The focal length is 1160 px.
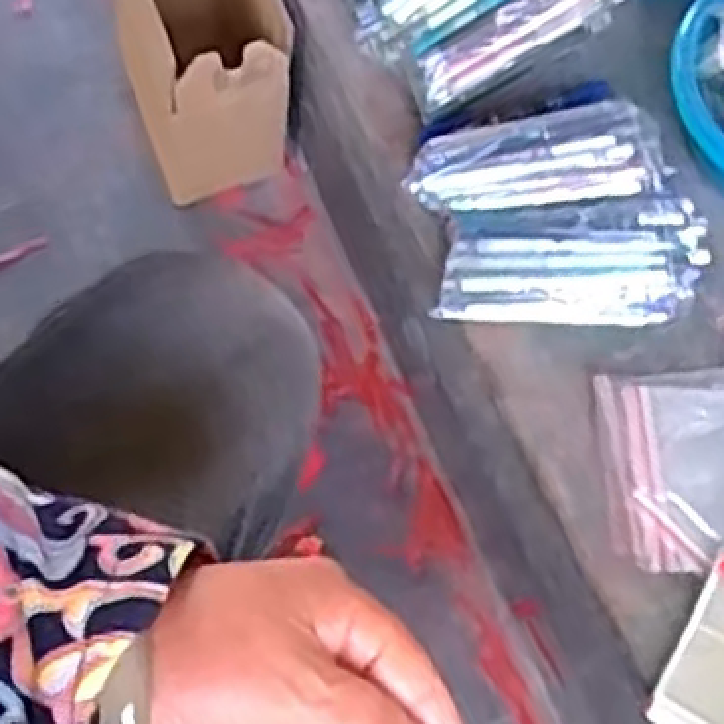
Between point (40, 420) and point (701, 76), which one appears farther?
point (701, 76)

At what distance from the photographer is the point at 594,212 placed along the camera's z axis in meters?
0.793

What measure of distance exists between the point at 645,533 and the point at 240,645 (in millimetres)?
481

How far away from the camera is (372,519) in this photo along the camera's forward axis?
0.962m

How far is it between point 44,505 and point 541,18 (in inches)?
23.48

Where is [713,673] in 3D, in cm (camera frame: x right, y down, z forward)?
(20.3, 18.2, 71.1)

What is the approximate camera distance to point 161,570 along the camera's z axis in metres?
0.307

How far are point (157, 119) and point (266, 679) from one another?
710 millimetres

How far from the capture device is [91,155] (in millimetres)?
1090

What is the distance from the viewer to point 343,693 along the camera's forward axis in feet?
1.044

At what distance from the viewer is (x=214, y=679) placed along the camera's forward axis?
11.85 inches

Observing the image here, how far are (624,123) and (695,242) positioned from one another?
9.5 cm

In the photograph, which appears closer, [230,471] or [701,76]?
[230,471]

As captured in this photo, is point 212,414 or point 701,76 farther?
point 701,76

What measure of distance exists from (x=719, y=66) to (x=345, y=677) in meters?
0.628

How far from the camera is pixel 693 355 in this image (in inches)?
31.70

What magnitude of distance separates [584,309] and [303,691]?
52.0 cm

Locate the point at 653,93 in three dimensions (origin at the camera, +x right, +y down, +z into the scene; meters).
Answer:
(0.227, -0.212, 0.936)

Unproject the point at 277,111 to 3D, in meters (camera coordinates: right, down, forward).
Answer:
(-0.071, -0.209, 0.957)

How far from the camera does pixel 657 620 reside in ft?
2.397

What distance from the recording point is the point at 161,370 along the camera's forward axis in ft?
1.487
